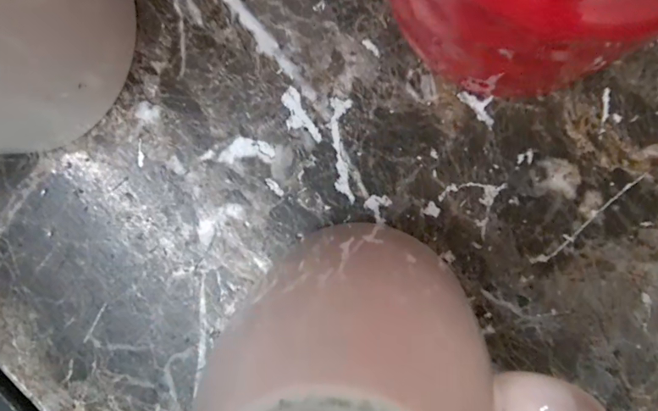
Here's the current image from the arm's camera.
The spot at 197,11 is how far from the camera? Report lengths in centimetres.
About 19.8cm.
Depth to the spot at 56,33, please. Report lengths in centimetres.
About 15.7cm.
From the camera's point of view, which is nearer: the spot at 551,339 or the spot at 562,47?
The spot at 562,47.
